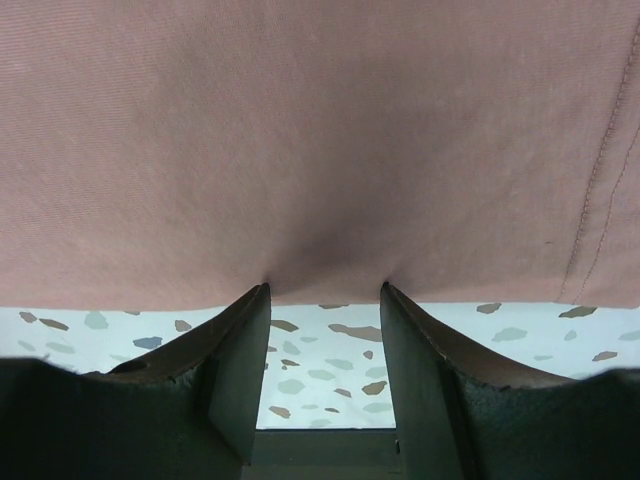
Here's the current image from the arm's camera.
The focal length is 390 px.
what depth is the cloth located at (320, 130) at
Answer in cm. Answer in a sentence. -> Looking through the camera, the cloth located at (320, 130) is about 11.3 cm away.
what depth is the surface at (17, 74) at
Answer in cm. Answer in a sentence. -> Looking through the camera, the surface at (17, 74) is about 10.7 cm away.
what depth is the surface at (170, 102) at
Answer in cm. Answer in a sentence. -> Looking through the camera, the surface at (170, 102) is about 11.0 cm away.
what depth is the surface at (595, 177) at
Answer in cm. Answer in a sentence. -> Looking through the camera, the surface at (595, 177) is about 11.8 cm away.
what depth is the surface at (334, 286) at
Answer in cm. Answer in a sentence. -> Looking through the camera, the surface at (334, 286) is about 15.6 cm away.
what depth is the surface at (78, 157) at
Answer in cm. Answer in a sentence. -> Looking through the camera, the surface at (78, 157) is about 12.5 cm away.
